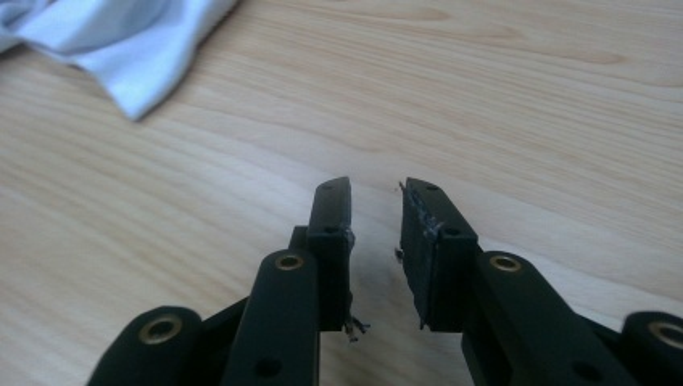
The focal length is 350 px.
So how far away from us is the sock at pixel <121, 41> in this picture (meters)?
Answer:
0.158 meters, roughly.
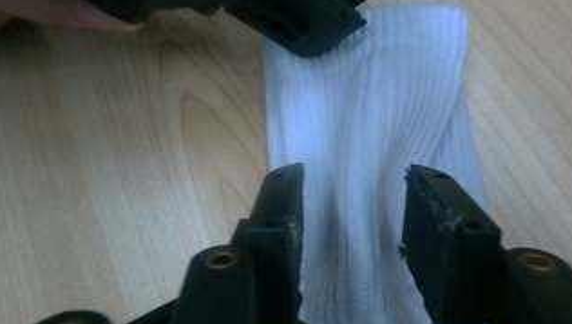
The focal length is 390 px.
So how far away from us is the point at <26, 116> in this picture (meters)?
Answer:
0.163 meters, roughly.
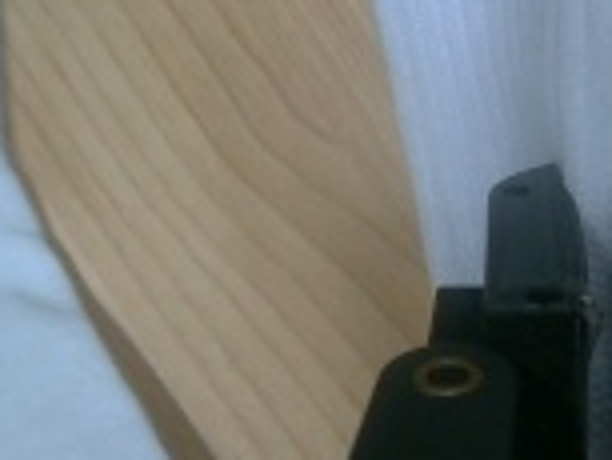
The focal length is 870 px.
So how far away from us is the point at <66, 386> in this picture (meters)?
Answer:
0.184 meters, roughly.
